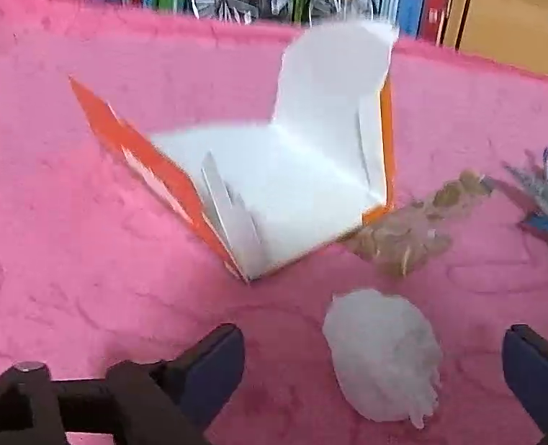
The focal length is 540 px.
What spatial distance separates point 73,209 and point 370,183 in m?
0.14

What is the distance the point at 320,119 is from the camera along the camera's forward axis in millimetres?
263

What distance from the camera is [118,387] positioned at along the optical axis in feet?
0.29

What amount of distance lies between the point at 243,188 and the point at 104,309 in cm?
9.4

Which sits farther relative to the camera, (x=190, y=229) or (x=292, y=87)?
(x=292, y=87)

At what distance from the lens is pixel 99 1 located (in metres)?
0.45

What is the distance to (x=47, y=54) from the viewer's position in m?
0.38

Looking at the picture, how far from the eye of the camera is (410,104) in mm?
363

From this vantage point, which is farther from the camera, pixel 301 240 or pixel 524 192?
pixel 524 192

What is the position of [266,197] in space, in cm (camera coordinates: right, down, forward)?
(-0.3, -1.1, 24.7)

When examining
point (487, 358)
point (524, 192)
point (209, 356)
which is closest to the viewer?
point (209, 356)

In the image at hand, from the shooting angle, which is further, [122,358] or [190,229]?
[190,229]

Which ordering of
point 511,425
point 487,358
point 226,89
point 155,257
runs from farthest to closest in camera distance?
point 226,89 → point 155,257 → point 487,358 → point 511,425

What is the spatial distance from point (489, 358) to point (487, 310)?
2.6 centimetres

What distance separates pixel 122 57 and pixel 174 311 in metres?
0.26

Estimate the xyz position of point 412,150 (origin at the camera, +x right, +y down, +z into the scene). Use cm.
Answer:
(8.0, -4.2, 30.5)

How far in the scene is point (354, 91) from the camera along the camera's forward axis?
230 millimetres

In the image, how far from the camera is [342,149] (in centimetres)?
25.3

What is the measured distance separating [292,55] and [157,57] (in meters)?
0.16

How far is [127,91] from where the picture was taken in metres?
0.34

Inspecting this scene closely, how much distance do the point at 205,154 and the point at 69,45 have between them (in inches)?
8.44

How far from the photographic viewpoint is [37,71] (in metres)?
0.36

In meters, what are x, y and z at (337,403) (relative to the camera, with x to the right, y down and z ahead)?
(0.019, 0.058, 0.164)
